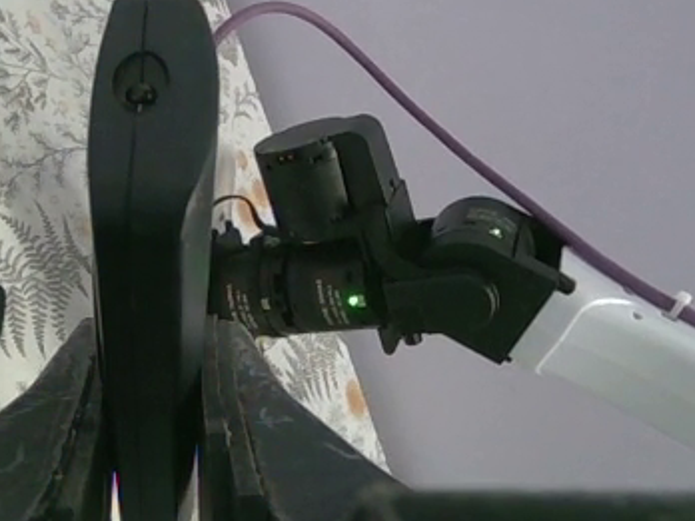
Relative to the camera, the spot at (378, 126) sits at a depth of 0.483 meters.
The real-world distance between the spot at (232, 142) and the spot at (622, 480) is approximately 0.496 meters.
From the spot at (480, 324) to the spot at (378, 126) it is 0.119 meters.
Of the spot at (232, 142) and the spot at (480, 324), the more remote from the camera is the spot at (232, 142).
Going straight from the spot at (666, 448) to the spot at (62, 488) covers 0.874 meters.
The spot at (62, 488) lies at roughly 0.074 meters from the camera.
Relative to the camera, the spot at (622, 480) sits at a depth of 0.892 meters.
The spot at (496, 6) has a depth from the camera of 0.860 meters.
